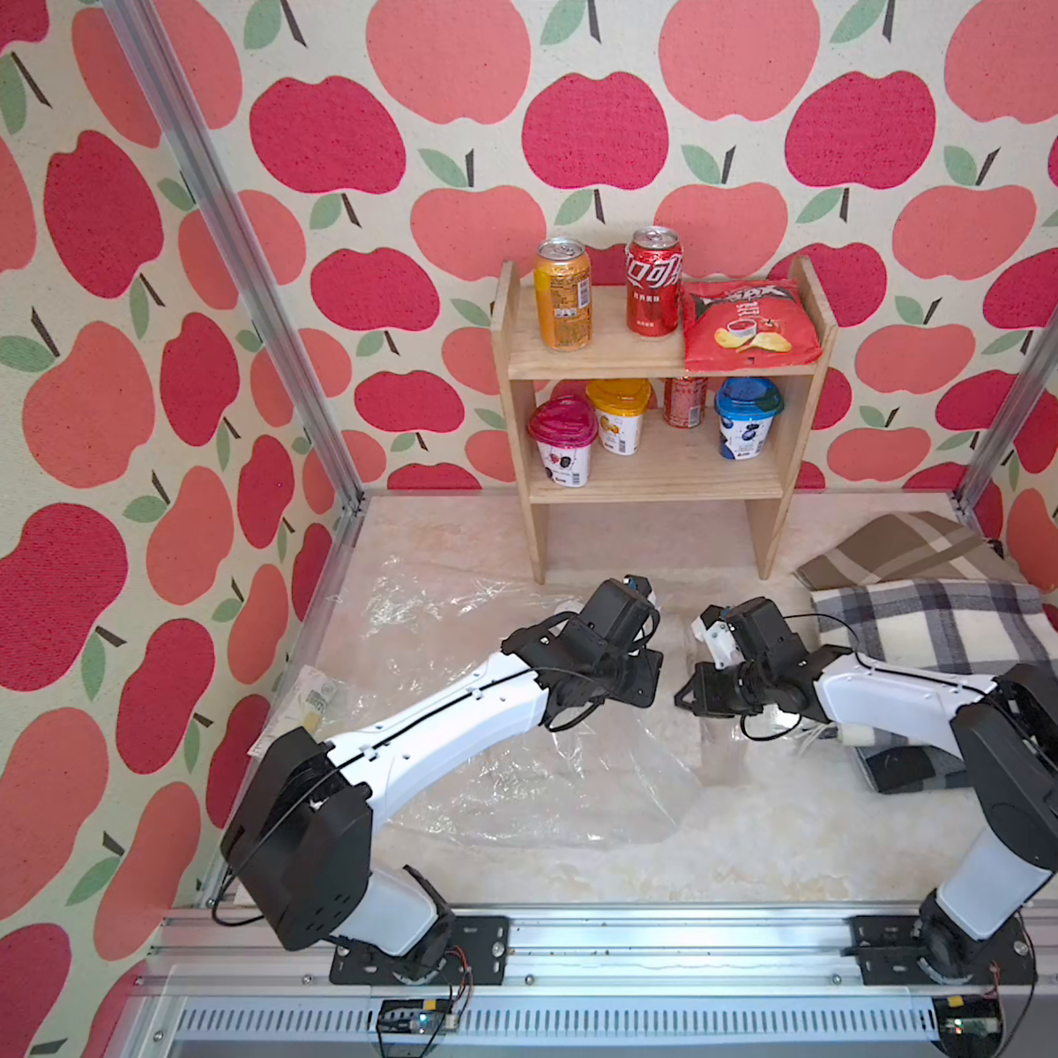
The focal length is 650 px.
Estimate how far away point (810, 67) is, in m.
0.778
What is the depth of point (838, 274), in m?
0.958
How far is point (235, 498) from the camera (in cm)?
90.5
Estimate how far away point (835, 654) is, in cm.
69.4
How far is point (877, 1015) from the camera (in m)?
0.721
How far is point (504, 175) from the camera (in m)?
0.852
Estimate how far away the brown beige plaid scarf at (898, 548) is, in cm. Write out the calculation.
Actual size ≈ 29.9 cm
Opposite edges: (806, 555), (989, 542)
Size in the image = √((989 − 806)² + (555 − 542)²) = 183 px
Distance = focal length × actual size / size in the image = 650 × 29.9 / 183 = 106.2 cm
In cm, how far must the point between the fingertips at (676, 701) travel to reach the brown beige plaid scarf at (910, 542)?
50.7
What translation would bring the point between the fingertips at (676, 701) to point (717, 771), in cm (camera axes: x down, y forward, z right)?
9.5, -1.3, 5.6
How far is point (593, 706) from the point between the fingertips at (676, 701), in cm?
21.4
